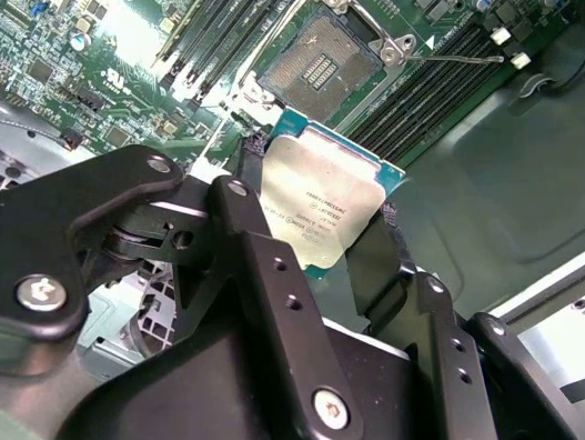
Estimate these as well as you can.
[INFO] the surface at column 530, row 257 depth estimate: 0.192 m
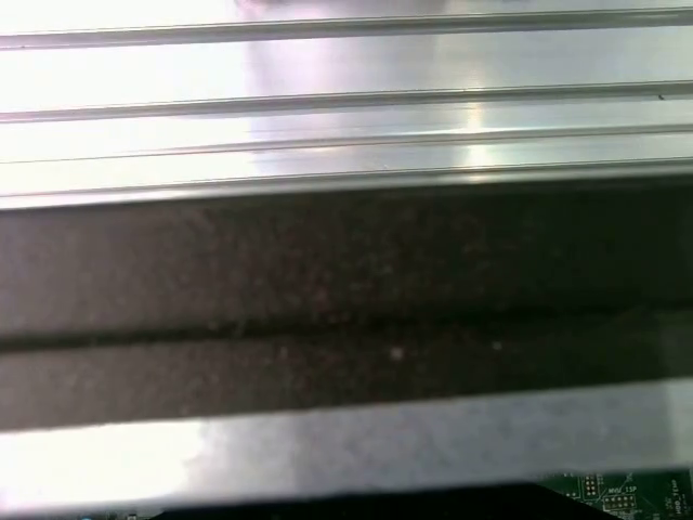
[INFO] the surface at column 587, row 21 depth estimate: 0.216 m
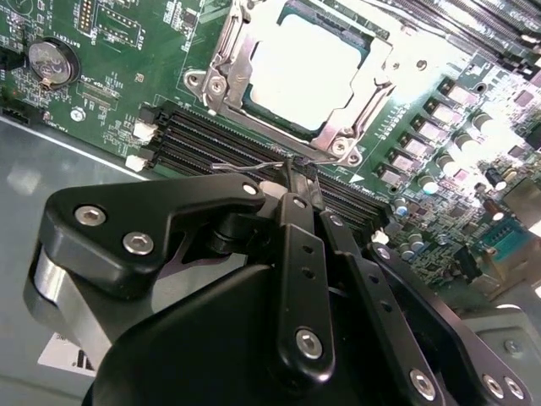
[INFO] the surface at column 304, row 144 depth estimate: 0.178 m
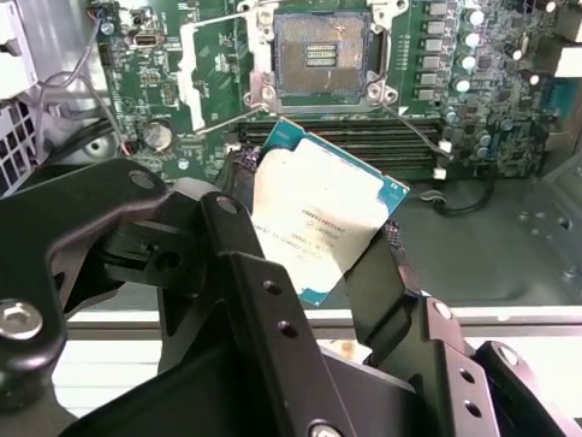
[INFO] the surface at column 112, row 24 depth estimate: 0.298 m
